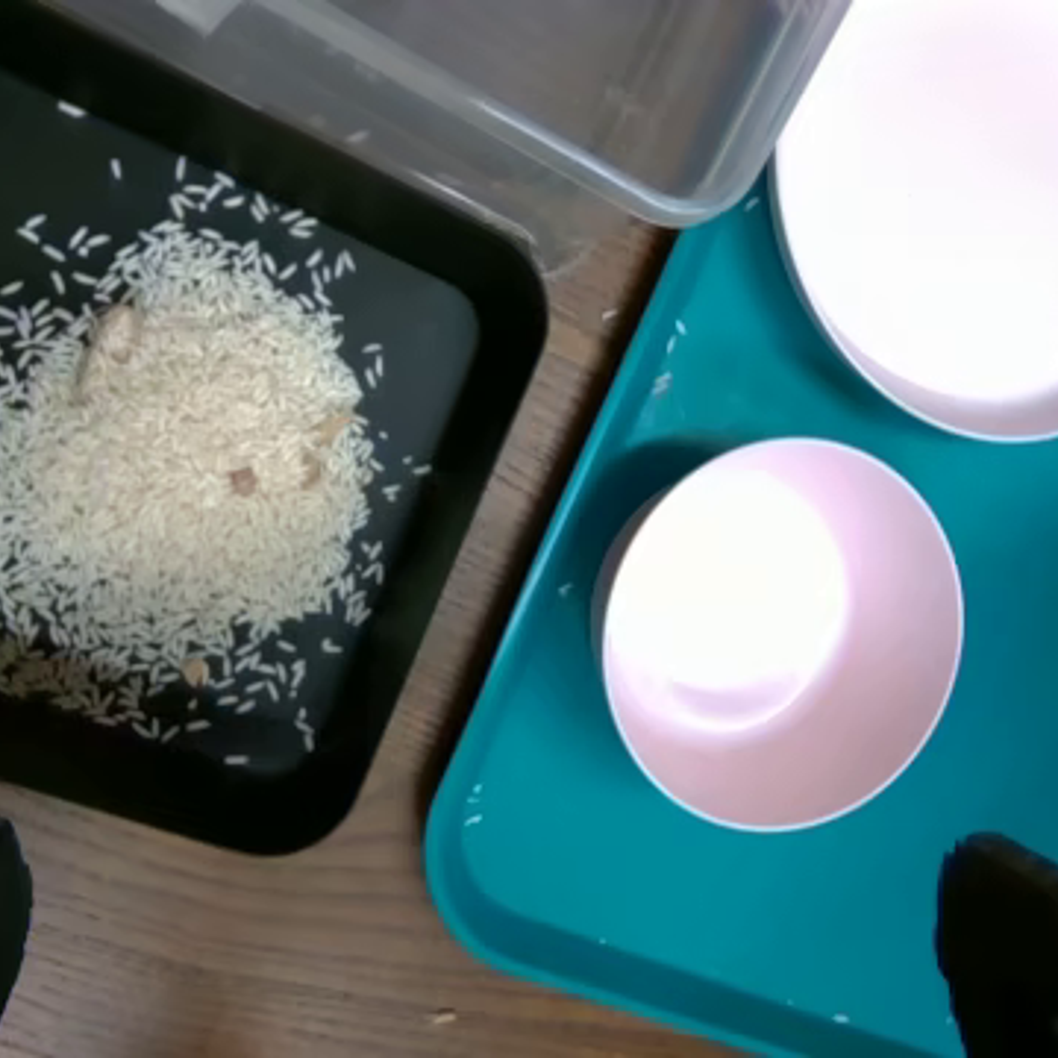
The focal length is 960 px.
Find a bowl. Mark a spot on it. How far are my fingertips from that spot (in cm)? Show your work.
Where the fingertips would meet: at (478, 870), depth ≈ 9.5 cm
Bowl: at (774, 633), depth ≈ 32.6 cm
Forward = object depth - fingertip depth = 32.6 - 9.5 = 23.1 cm
Right of the fingertips ≈ 9.9 cm
Down from the fingertips ≈ 0.1 cm
Distance = √(forward² + right² + down²) = √(23.1² + 9.9² + 0.1²) = 25.1 cm
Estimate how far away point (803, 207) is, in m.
0.322
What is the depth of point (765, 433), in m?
0.332
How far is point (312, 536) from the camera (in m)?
0.297
